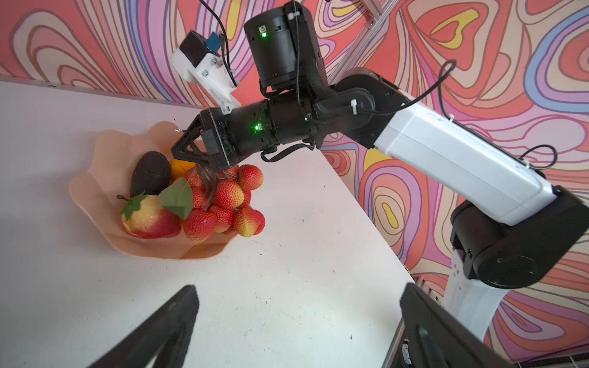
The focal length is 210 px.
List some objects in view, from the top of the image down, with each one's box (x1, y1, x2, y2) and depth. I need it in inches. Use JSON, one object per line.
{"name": "pink scalloped bowl", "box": [69, 121, 235, 259], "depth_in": 12.5}
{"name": "dark avocado", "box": [130, 151, 171, 197], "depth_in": 12.9}

